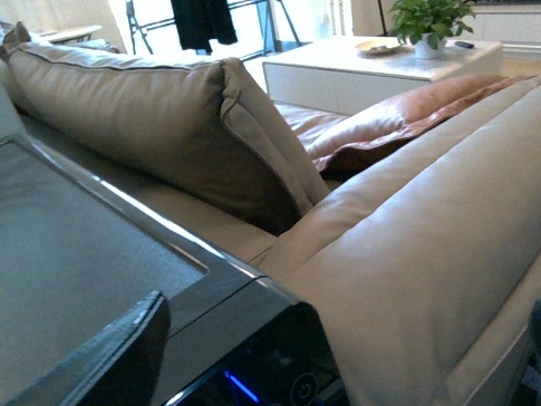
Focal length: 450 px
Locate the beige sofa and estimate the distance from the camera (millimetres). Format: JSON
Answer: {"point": [470, 242], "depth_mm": 450}
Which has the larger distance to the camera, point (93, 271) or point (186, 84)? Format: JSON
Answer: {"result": "point (186, 84)"}
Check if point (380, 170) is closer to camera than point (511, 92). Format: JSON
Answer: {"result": true}
